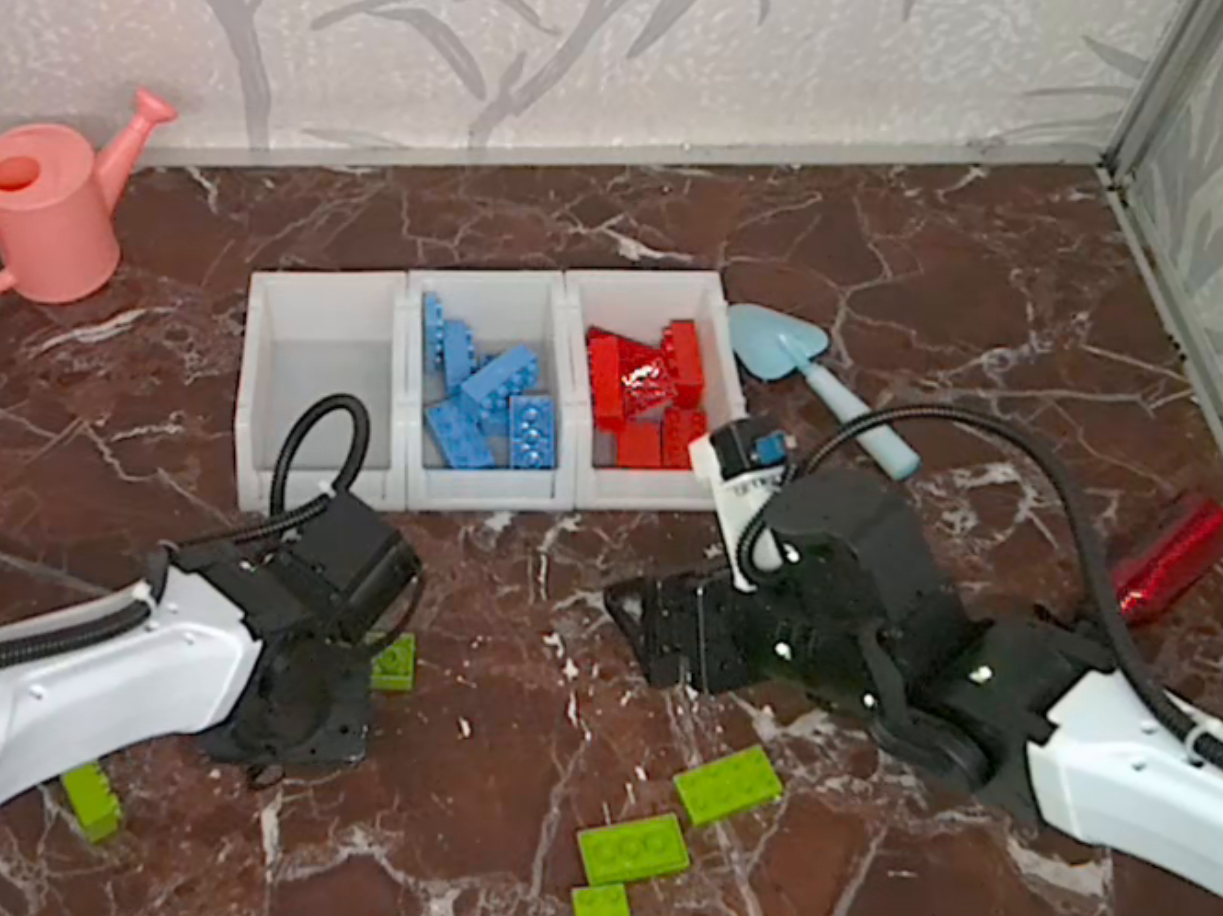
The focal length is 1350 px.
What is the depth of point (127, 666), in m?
0.56
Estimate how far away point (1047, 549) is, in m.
0.99
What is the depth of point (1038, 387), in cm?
107.4
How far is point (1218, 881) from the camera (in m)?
0.53
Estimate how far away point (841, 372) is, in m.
1.08
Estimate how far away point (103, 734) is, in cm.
55.7
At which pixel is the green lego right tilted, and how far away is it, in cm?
(725, 786), 86.8 cm
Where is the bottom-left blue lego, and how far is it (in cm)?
(468, 435), 102.5 cm
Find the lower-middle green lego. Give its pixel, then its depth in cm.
(628, 848), 83.9 cm
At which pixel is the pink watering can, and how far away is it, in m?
(43, 225), 1.067 m
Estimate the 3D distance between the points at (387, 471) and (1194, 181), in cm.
76.9
